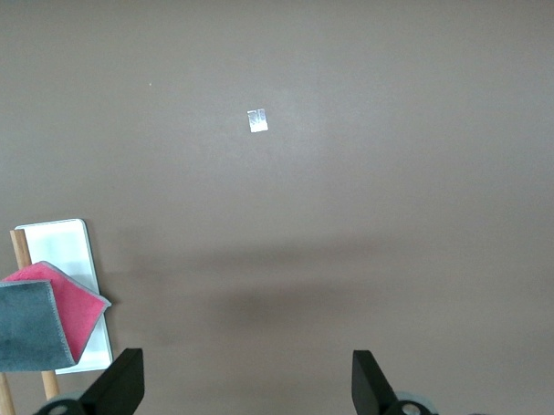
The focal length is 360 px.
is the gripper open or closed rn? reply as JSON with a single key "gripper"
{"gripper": "open"}
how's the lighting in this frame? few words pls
a bit dim, soft shadows on the surface
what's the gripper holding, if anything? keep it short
nothing
Is the cloth at 32,315 left or right of the gripper, and by how much? Measure in cm. A rough figure will do.
28 cm left.
